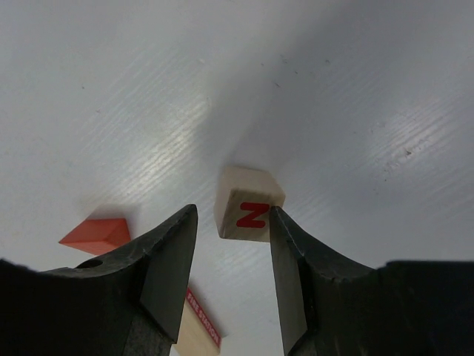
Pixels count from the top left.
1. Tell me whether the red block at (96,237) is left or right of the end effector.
To reach the red block at (96,237), the hand has to go left.
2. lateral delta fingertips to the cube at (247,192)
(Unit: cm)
The lateral move that lines the hand up with the cube at (247,192) is 0.8 centimetres to the right.
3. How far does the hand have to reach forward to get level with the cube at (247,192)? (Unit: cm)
Looking down the gripper's axis, the fingertips are behind the cube at (247,192) by 0.7 centimetres.
